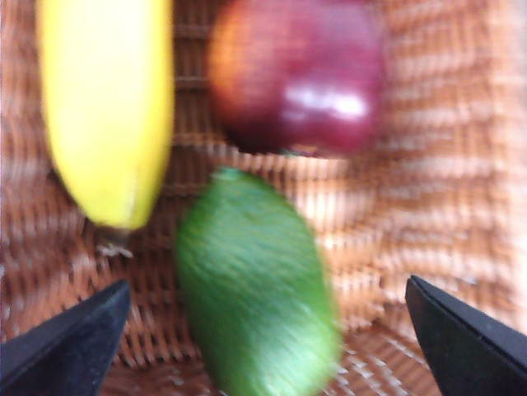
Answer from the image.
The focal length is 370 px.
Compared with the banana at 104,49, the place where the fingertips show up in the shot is lower.
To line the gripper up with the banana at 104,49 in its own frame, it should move 5.3 cm to the left and 7.3 cm up.
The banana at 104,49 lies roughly 9.3 cm from the fingertips.
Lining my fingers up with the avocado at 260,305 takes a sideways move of 0.4 cm to the left.
